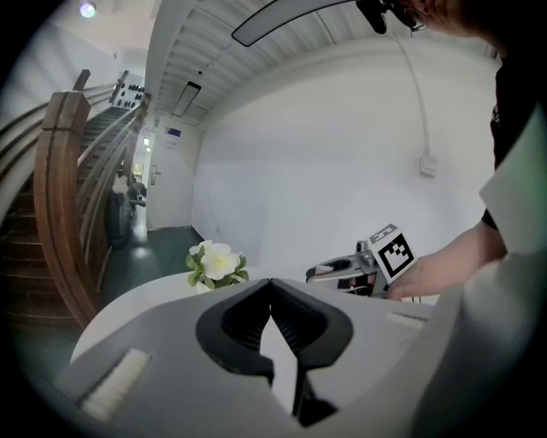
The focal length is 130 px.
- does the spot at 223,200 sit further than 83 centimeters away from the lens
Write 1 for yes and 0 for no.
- 1
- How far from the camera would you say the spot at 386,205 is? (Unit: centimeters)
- Around 52.9 centimeters
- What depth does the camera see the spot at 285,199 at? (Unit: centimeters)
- Around 93.7 centimeters
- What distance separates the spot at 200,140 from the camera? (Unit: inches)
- Around 82.4 inches
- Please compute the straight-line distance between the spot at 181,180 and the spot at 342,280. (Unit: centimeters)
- Around 273.6 centimeters
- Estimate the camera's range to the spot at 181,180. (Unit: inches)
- Around 81.6 inches
